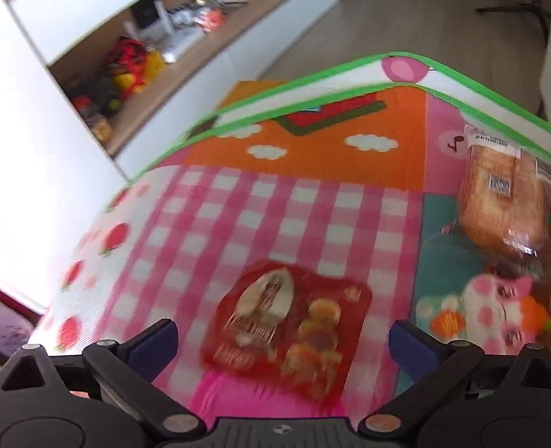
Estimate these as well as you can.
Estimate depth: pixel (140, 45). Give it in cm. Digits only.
92.8
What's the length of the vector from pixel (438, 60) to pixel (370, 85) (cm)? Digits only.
122.7
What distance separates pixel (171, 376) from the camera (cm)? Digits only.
18.1
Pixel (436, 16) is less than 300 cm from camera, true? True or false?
true
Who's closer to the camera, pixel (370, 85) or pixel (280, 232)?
pixel (280, 232)
